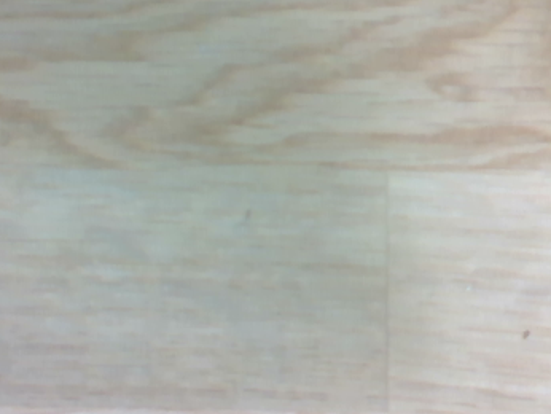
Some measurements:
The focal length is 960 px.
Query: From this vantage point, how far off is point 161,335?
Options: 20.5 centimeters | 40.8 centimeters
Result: 20.5 centimeters
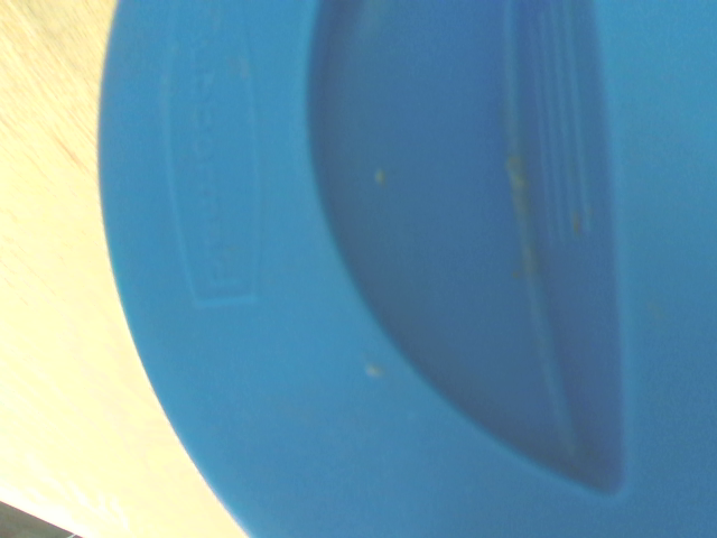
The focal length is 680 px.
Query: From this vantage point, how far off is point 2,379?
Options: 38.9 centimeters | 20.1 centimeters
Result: 38.9 centimeters
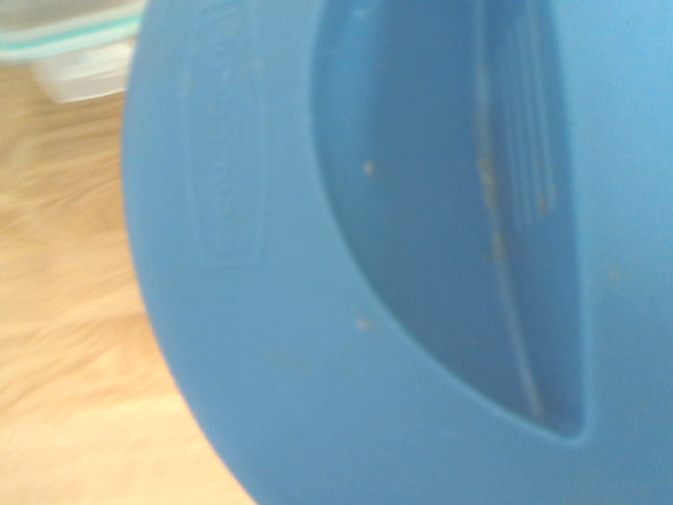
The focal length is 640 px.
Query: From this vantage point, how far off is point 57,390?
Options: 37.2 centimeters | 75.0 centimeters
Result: 37.2 centimeters
